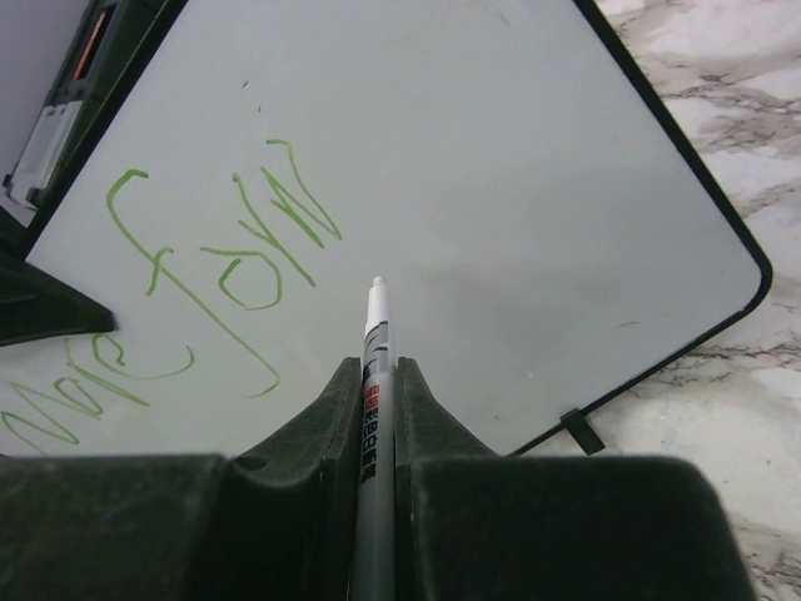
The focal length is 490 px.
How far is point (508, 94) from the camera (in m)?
0.203
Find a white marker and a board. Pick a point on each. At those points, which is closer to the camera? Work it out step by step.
White marker: at (379, 385), depth ≈ 11.8 cm
Board: at (477, 153), depth ≈ 21.7 cm
Compare the depths: 11.8 < 21.7
Closer: white marker
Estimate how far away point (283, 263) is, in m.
0.246
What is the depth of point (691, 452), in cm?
29.3
